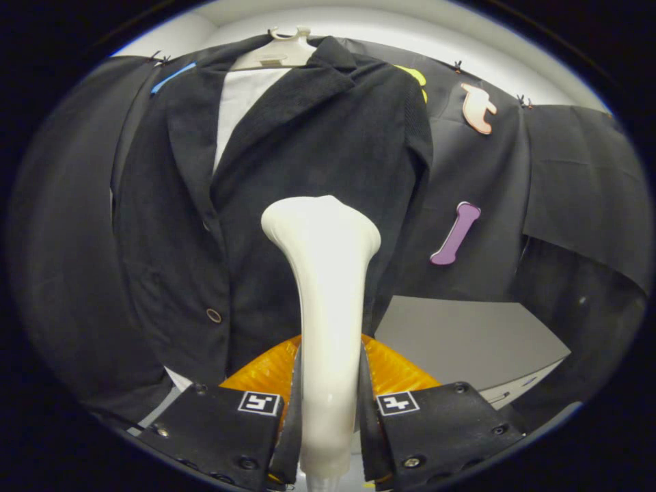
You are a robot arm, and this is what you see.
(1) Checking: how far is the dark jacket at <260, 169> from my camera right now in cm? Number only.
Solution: 20.7
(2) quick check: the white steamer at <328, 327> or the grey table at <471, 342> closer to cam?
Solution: white steamer
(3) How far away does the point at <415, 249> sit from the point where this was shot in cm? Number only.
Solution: 74.9
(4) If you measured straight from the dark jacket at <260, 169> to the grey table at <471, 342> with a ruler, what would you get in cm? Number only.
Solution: 48.2
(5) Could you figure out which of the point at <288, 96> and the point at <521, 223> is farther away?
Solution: point at <521, 223>
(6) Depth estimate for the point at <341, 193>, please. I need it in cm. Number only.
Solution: 21.9
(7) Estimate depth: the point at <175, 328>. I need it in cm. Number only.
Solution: 24.5
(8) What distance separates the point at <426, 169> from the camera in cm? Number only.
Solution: 21.9
